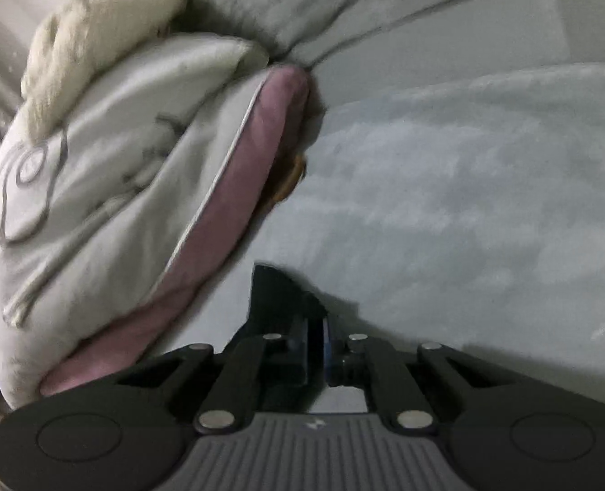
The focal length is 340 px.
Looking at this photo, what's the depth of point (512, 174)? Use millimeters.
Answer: roughly 127 mm
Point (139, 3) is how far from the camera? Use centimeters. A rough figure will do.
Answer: roughly 26 cm
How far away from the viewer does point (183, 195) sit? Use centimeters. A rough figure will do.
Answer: roughly 26 cm
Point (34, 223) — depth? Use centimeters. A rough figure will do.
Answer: roughly 23 cm
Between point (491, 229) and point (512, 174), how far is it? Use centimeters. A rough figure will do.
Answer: roughly 3 cm
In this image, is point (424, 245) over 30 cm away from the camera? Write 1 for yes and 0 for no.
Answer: 0
